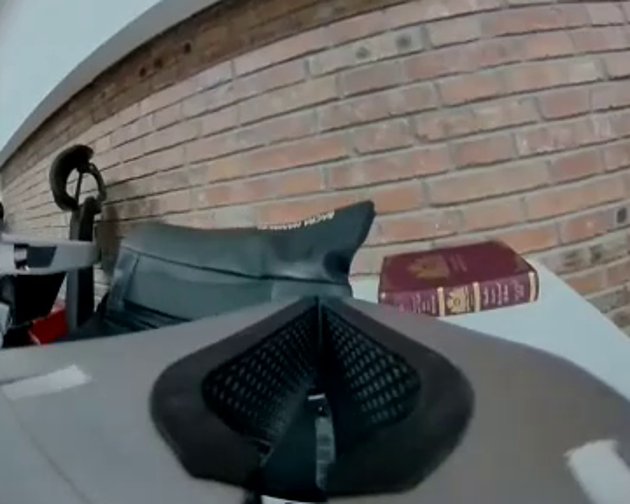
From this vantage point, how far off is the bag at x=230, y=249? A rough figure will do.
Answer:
approx. 218 mm
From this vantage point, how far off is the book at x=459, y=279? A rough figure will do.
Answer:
approx. 350 mm
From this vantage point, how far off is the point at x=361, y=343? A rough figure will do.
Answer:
approx. 94 mm
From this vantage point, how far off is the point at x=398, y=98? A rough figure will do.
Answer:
approx. 412 mm
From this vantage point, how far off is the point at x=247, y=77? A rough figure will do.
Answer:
approx. 491 mm
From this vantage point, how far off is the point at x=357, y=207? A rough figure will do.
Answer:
approx. 203 mm
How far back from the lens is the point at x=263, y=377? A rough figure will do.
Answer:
approx. 90 mm
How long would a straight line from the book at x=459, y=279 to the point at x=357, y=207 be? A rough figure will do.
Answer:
approx. 235 mm
